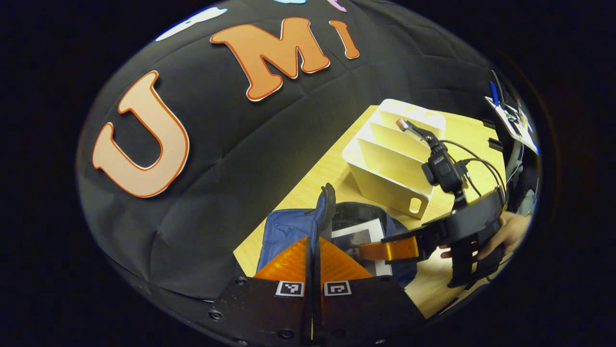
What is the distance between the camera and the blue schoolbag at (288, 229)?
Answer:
Roughly 381 millimetres.
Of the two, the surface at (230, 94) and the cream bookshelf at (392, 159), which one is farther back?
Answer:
That's the cream bookshelf at (392, 159).
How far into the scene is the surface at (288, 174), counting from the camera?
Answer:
571 millimetres.
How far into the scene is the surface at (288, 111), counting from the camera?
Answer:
It's roughly 437 millimetres from the lens.
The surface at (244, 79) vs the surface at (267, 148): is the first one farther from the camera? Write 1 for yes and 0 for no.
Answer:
0
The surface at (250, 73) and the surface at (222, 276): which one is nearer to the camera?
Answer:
The surface at (250, 73) sits closer.
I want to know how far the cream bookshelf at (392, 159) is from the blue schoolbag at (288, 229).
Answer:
Around 349 millimetres.
